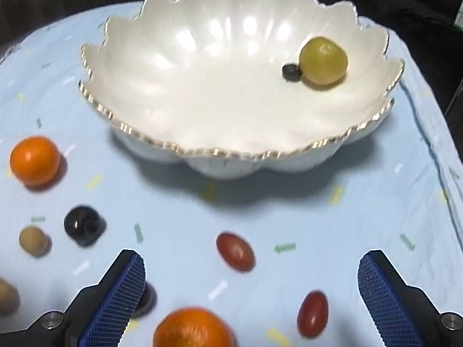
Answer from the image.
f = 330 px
The straight-line distance between the blueberry located at (290, 71) and the green grape located at (322, 61) is 3.7 centimeters.
To grasp the green grape, the gripper must open about 4.8 centimeters.
